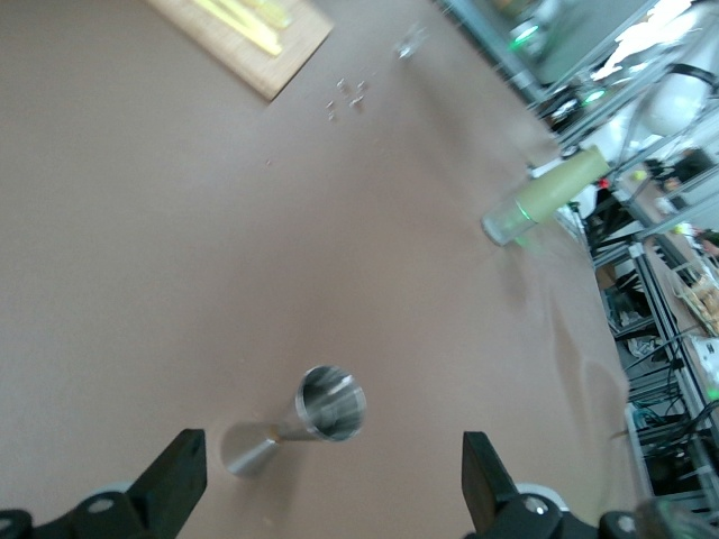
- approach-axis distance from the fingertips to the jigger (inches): 5
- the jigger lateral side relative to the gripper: left
